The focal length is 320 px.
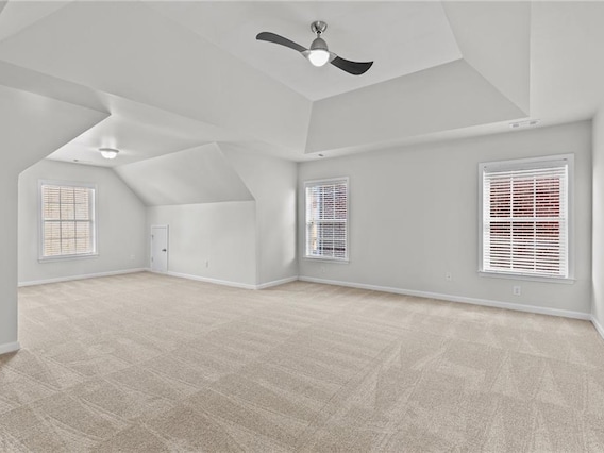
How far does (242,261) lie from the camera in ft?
21.4

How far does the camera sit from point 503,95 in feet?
13.0

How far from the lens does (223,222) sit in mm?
6906

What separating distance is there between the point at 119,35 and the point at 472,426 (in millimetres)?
4098

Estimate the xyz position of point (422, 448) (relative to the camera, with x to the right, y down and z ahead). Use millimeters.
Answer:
(709, 1307, 1909)

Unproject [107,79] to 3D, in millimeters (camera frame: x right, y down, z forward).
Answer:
(-1902, -1440, 3123)

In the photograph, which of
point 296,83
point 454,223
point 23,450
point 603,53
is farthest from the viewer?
point 454,223

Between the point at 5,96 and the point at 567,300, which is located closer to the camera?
the point at 5,96

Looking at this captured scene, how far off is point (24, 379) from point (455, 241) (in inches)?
221

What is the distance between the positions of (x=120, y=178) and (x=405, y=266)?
23.0 feet

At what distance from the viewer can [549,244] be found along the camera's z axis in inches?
180

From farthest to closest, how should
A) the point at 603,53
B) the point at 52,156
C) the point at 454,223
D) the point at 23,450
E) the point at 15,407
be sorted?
the point at 52,156
the point at 454,223
the point at 603,53
the point at 15,407
the point at 23,450

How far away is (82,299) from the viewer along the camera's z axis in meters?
5.42

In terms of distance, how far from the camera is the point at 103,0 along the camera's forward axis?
8.25 ft

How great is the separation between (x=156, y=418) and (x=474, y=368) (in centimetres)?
268

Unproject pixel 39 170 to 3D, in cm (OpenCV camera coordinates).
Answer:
(-549, -117, 665)

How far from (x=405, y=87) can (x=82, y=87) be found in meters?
3.78

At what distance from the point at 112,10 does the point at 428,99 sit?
12.2ft

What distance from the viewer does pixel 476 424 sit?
2141 millimetres

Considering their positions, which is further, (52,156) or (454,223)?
(52,156)

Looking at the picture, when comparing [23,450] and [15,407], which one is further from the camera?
[15,407]

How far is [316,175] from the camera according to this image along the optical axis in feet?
22.7

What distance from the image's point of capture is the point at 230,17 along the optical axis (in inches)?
116
